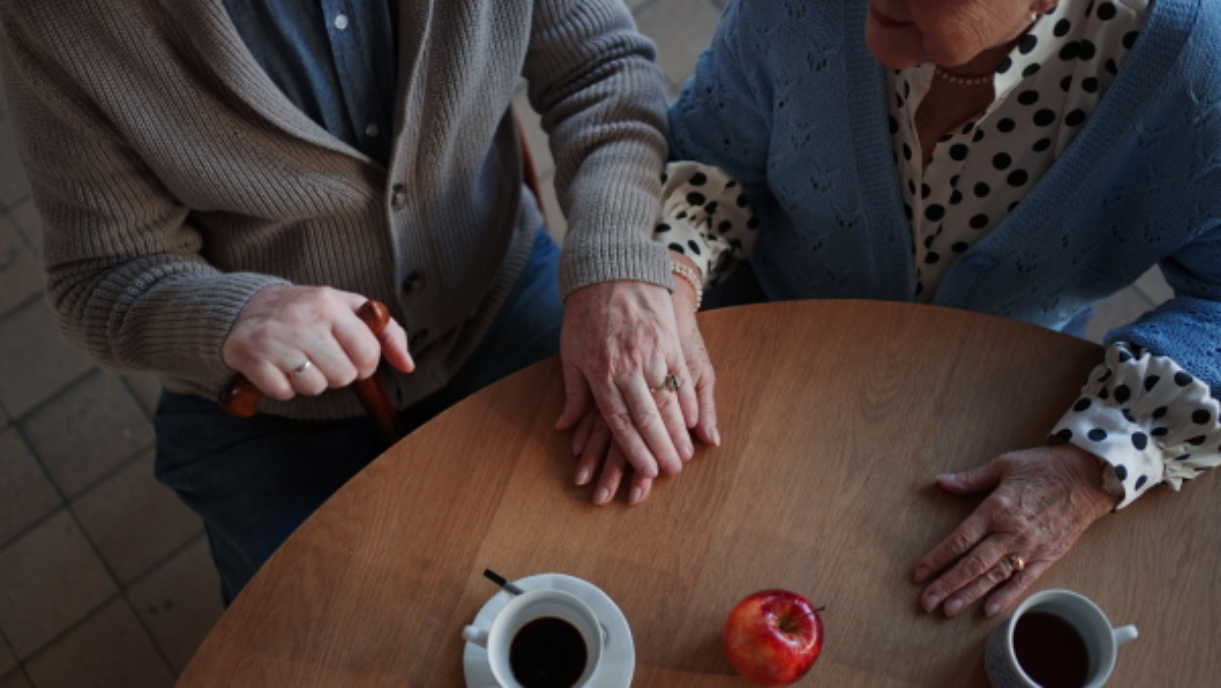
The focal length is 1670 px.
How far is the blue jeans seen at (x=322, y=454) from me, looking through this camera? 155.2 centimetres
